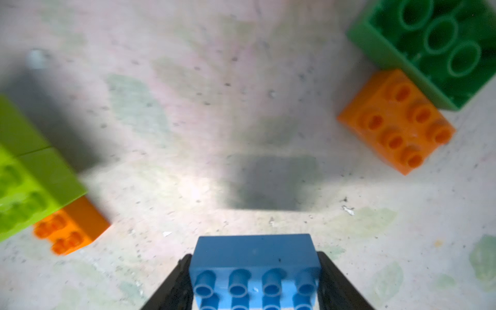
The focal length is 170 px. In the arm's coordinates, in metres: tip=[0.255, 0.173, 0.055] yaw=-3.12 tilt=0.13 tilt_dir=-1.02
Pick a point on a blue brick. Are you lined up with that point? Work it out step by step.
Blue brick: at (255, 252)
Spot straight below the gripper: (251, 259)
Error right in the image ≈ 0.002 m
Error up in the image ≈ 0.012 m
Image right, in the arm's axes = (cos(yaw), sin(yaw)) = (cos(-3.12), sin(-3.12)) = (-1.000, -0.022)
Image up, in the arm's axes = (-sin(yaw), cos(yaw)) = (0.022, -1.000)
Move = error right × image right + error up × image up = 0.002 × (-1.000, -0.022) + 0.012 × (0.022, -1.000) = (-0.002, -0.012) m
Goal = tip + move = (0.255, 0.173) + (-0.002, -0.012) = (0.253, 0.161) m
Length of the move = √((-0.002)² + (-0.012)²) = 0.012 m
Lined up (within 0.02 m)? 0.012 < 0.02, so yes
